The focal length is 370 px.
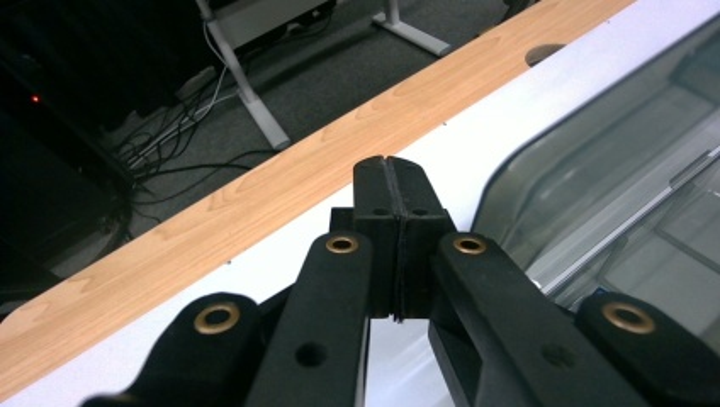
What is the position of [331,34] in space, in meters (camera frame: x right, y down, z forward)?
(-0.142, -0.859, 1.865)

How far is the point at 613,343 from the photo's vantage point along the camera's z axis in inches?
2.12

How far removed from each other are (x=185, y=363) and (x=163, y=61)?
1993mm

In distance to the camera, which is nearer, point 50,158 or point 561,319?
point 561,319

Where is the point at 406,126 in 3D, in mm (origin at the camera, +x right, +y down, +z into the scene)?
(44, -73, 345)

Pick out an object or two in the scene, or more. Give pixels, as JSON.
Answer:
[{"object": "clear lid", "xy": [610, 182]}]

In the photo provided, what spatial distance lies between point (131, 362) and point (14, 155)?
1.110m

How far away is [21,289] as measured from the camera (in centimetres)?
98.6

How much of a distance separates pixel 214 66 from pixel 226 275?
1.878m

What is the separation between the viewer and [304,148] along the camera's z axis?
1.165ft

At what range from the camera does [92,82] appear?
5.159ft

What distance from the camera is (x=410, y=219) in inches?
3.34

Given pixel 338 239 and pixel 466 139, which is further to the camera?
pixel 466 139

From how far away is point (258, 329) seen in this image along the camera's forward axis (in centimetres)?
6.1

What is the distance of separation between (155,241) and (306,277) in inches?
11.96

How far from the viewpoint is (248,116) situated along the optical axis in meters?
1.578

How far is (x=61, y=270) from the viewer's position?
123.5cm

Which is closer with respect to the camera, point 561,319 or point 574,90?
point 561,319
